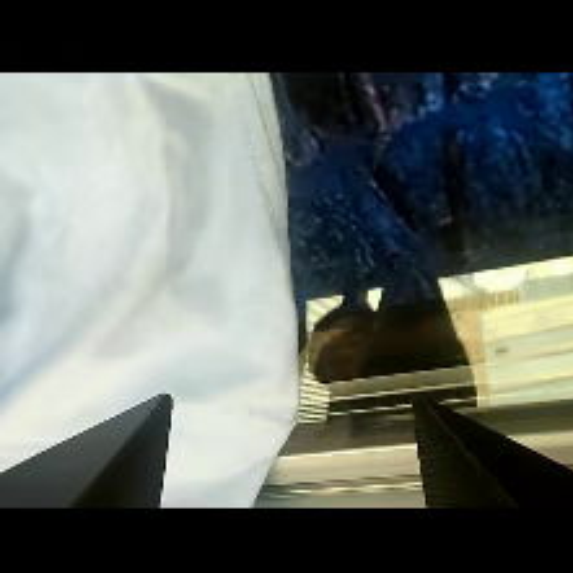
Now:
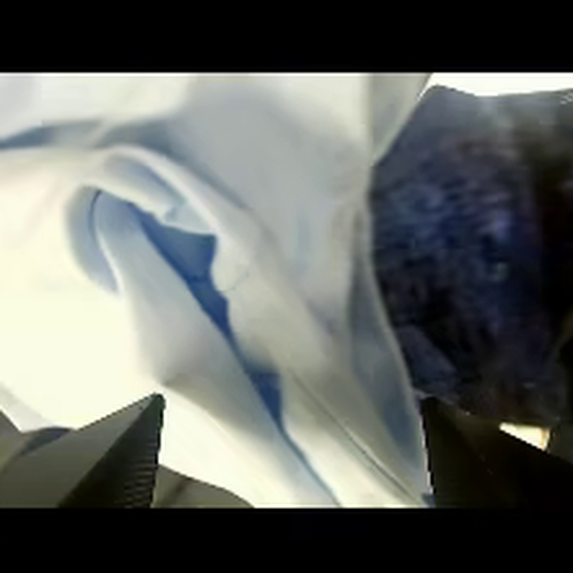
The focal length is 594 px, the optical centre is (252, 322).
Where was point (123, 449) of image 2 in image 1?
on the gripper
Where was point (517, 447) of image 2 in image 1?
on the gripper
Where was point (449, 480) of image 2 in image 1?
on the gripper
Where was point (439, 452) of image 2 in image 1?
on the gripper
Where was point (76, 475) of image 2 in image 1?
on the gripper
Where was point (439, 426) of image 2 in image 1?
on the gripper
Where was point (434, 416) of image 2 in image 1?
on the gripper
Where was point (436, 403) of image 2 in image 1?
on the gripper
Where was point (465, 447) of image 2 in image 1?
on the gripper
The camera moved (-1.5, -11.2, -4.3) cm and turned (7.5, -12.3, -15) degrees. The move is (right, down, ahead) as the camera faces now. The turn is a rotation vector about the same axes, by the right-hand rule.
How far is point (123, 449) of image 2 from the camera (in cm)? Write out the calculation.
In image 1: it moves with the camera, so can't triangulate
Depth by eye ≈ 14.4 cm
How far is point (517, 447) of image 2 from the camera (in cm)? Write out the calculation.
In image 1: it moves with the camera, so can't triangulate
Depth by eye ≈ 13.1 cm
